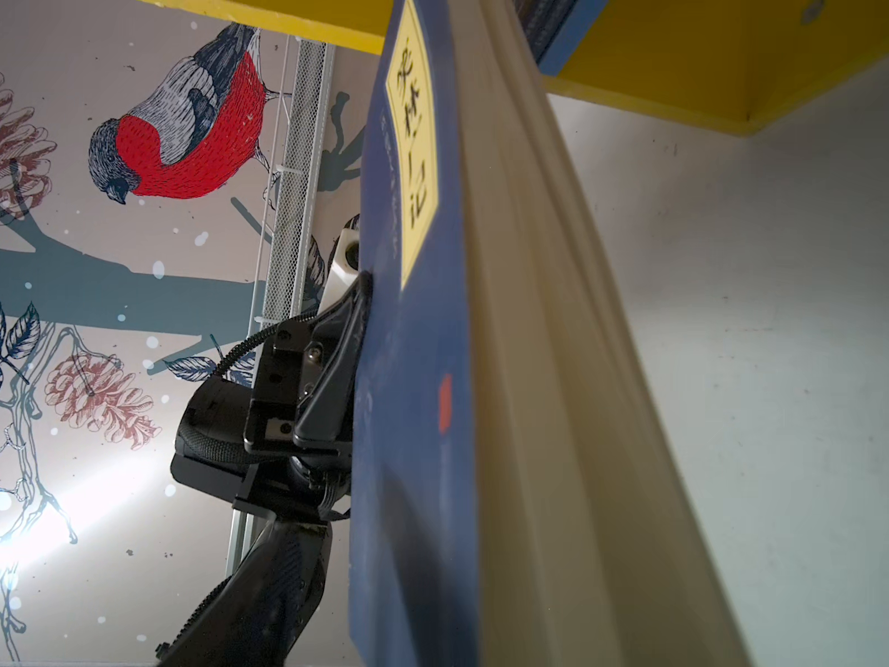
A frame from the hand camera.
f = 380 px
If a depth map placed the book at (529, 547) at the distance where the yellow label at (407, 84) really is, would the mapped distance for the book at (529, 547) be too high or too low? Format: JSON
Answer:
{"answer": "too high"}
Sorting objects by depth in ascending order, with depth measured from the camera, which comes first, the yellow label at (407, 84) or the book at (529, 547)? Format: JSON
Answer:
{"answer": "the book"}
